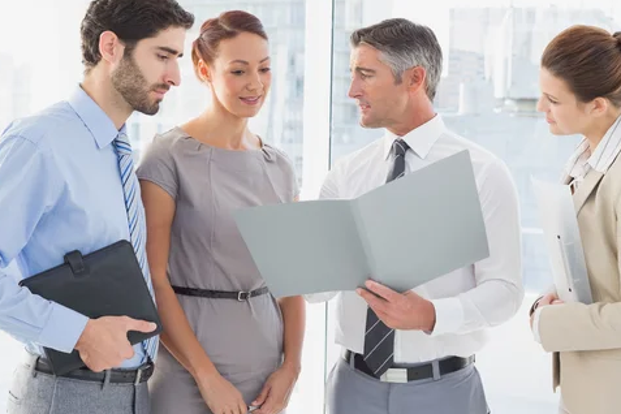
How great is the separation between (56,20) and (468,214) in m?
2.57

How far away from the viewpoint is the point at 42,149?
181 cm

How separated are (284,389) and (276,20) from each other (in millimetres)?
1571

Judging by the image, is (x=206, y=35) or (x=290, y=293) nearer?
(x=290, y=293)

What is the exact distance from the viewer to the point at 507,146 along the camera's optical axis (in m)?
3.03

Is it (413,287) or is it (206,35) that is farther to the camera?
(206,35)

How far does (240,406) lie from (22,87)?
2497 mm

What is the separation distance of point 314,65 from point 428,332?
1.52 meters

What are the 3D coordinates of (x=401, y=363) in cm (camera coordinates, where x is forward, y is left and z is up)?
(209, -22, -37)

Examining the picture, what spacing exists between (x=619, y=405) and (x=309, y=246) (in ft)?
2.54

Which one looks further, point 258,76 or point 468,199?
point 258,76

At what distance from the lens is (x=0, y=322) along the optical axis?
1.75 m

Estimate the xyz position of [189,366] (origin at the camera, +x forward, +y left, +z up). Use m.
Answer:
(2.14, 0.29, -0.39)

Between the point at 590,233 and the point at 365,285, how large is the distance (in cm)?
53

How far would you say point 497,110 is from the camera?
9.92ft

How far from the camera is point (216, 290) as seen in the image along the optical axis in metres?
2.20

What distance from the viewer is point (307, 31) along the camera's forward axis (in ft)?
10.6

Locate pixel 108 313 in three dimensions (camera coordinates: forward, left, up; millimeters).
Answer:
(1853, 420, -221)

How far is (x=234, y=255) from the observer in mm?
2201

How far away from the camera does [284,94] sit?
3.30 metres

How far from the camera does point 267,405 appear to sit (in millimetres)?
2211
